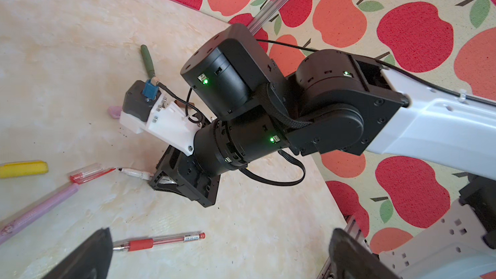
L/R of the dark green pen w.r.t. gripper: left
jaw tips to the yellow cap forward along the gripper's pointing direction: 12.2 centimeters
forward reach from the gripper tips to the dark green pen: 36.1 centimeters
